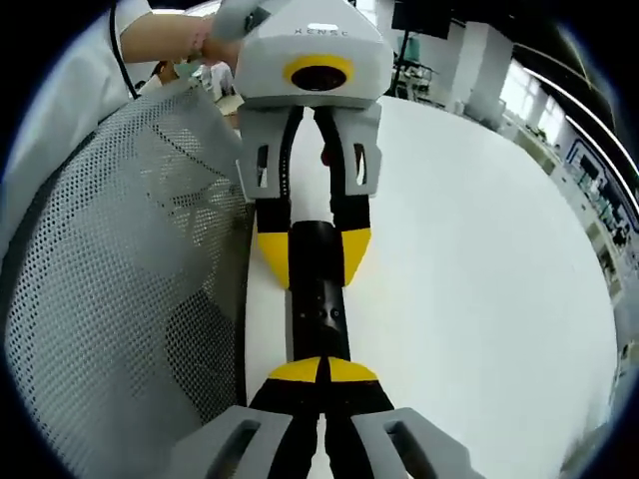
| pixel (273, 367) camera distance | 131 mm |
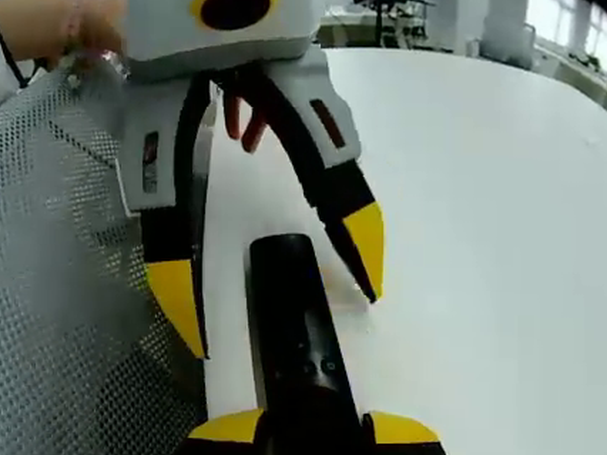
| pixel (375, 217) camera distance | 142 mm |
